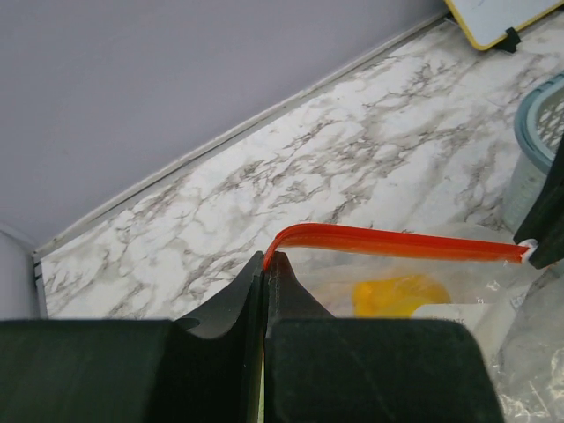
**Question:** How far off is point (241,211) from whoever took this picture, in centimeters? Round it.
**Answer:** About 57 centimeters.

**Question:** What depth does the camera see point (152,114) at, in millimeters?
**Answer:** 575 millimeters.

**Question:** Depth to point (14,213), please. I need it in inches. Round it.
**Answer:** The camera is 23 inches from point (14,213).

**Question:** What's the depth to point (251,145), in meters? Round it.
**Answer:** Roughly 0.63 meters.

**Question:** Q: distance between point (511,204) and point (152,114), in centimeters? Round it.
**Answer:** Around 54 centimeters.

